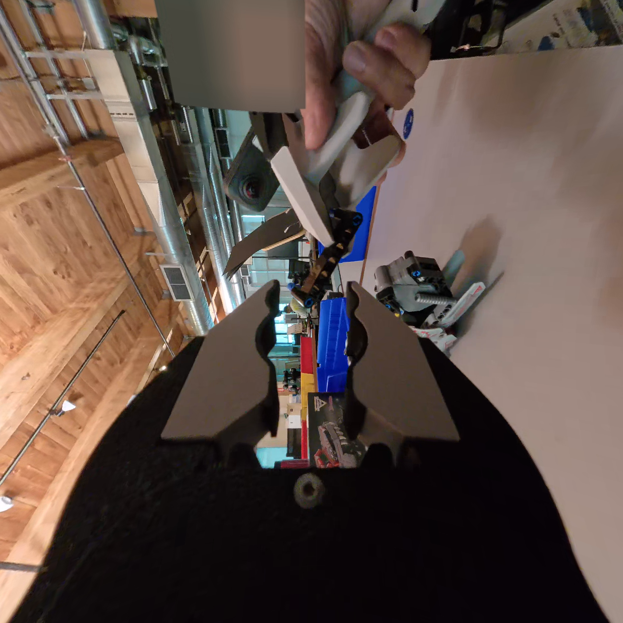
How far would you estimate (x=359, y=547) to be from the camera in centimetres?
4.3

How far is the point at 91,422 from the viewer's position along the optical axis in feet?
10.55

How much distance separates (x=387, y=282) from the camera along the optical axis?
0.21 meters

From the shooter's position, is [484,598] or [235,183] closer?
[484,598]

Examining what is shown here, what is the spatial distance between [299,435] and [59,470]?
266.6 centimetres

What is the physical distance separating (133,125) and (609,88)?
3871mm

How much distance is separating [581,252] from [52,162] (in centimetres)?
377.9

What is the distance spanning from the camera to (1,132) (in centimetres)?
225.5

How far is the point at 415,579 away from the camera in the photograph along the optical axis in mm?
40

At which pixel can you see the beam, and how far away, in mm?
(332, 252), 134 mm

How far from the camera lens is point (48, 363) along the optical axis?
2.32m

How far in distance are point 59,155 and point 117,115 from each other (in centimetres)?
71.2

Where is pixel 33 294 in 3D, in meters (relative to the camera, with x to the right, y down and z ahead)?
(-2.687, -0.161, 2.525)

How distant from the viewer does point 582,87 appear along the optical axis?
0.14 m

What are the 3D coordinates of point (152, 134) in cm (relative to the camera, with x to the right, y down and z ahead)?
(-185.2, -205.6, 303.6)

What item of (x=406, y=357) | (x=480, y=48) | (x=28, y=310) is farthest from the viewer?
(x=28, y=310)

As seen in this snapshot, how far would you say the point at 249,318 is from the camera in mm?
105

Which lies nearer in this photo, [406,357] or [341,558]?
[341,558]
